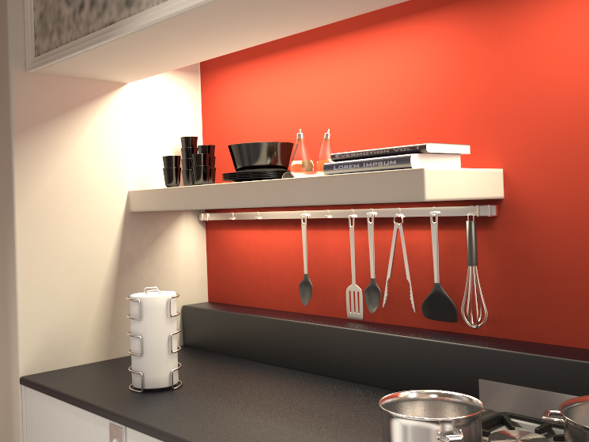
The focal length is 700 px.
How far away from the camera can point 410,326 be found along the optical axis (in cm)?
223

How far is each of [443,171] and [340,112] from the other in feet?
2.30

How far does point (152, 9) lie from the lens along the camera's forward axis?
1848 mm

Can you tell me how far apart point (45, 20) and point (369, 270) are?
4.53ft

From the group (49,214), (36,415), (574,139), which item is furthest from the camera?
(49,214)

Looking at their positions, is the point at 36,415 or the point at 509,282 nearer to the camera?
the point at 509,282

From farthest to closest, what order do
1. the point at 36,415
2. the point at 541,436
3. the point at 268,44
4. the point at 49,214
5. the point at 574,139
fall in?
1. the point at 268,44
2. the point at 49,214
3. the point at 36,415
4. the point at 574,139
5. the point at 541,436

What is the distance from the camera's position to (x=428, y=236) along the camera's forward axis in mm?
2168

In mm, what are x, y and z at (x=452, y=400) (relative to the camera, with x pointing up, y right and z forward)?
(-372, 327, 1488)

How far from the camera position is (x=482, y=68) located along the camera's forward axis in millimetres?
2014

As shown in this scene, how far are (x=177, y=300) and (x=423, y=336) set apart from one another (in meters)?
1.16

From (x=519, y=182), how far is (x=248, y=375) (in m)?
1.05

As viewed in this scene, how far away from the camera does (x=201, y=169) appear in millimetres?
2545

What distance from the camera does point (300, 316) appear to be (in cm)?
249

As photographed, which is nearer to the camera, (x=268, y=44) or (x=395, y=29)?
(x=395, y=29)

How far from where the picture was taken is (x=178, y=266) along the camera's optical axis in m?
2.86

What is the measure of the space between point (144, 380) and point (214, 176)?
887 millimetres

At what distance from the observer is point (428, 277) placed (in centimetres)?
218

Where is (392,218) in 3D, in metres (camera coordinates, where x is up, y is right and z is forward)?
(0.01, 0.31, 2.26)

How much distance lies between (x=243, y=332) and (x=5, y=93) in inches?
47.5

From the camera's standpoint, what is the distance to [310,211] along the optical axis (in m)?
2.47

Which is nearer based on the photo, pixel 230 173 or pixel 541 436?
pixel 541 436

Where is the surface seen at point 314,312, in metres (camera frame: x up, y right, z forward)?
(-0.33, 0.07, 2.53)
